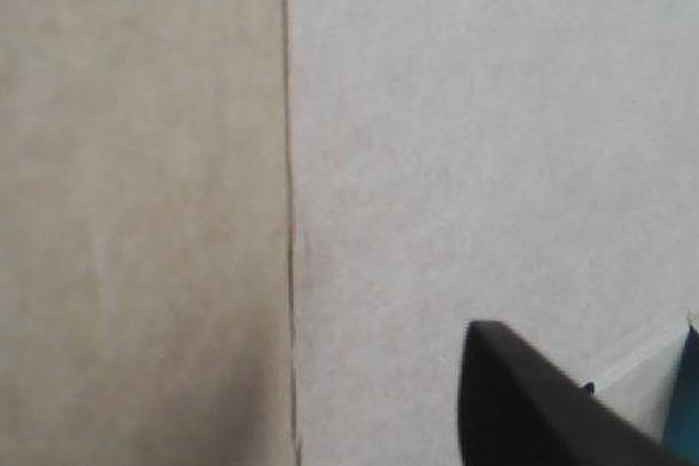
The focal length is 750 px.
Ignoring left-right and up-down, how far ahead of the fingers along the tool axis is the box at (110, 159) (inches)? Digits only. 0.7
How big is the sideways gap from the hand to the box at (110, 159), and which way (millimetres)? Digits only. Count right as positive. -31
